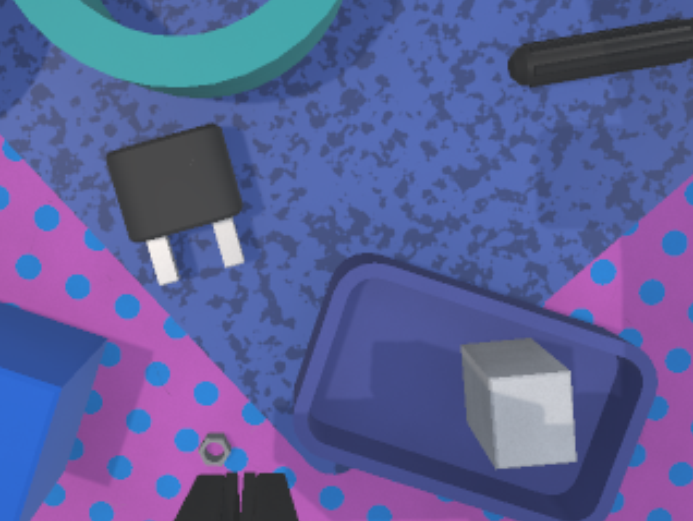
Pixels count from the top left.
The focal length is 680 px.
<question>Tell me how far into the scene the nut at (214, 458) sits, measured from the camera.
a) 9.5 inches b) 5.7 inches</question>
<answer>a</answer>
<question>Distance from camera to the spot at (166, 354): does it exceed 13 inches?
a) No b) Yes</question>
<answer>a</answer>
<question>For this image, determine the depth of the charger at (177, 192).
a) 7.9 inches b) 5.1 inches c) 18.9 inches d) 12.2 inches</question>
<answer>a</answer>
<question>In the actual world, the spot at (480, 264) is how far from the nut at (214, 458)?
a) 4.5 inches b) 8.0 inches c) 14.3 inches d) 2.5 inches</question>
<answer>a</answer>
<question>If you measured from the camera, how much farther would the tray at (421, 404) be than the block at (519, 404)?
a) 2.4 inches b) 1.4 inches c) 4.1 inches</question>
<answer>b</answer>
